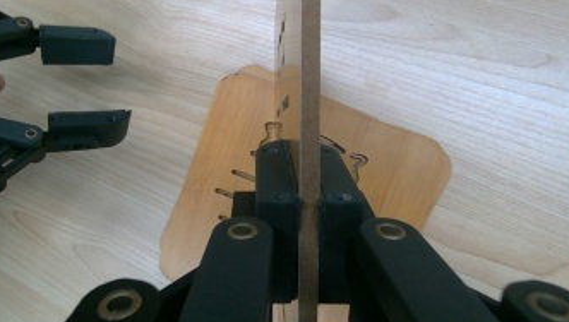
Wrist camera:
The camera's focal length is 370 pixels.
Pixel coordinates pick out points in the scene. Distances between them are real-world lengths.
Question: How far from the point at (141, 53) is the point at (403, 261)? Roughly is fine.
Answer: Around 24 cm.

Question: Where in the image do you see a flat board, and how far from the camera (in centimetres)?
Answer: (401, 156), 21 cm

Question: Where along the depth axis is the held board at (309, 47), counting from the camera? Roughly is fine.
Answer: Around 8 cm.

